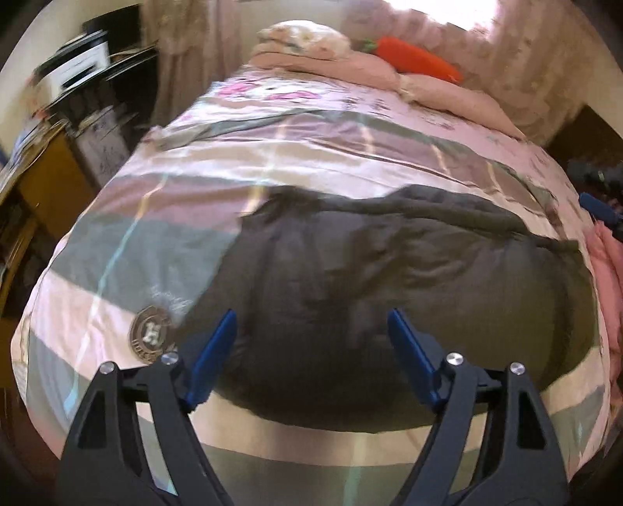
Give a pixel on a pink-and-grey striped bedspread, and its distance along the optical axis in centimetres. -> (272, 155), 44.1 cm
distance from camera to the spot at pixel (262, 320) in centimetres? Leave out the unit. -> 16.2
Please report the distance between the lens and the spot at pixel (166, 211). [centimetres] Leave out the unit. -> 34.7
